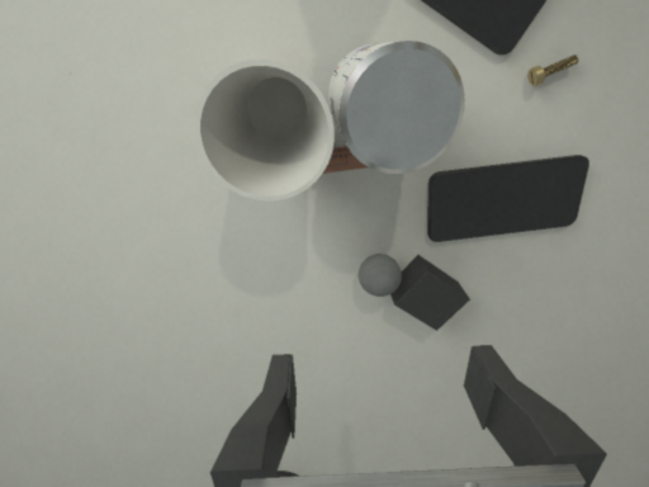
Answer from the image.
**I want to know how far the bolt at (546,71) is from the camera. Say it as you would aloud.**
Thirty centimetres.

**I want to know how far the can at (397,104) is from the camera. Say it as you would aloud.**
Twenty-one centimetres.

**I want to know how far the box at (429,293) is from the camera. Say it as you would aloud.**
Thirty-seven centimetres.

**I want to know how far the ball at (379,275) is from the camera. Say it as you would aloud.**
Thirty-five centimetres.

